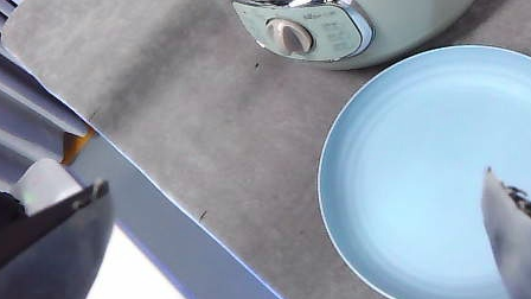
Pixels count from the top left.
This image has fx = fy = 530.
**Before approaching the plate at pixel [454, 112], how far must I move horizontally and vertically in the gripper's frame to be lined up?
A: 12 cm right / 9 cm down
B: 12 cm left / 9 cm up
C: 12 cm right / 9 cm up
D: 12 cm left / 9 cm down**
A: 12 cm right / 9 cm down

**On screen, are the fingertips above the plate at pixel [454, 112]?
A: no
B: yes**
A: no

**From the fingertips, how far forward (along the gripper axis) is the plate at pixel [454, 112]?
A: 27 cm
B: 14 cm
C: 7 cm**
A: 27 cm

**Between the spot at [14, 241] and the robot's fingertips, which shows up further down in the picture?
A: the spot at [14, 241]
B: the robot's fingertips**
A: the spot at [14, 241]

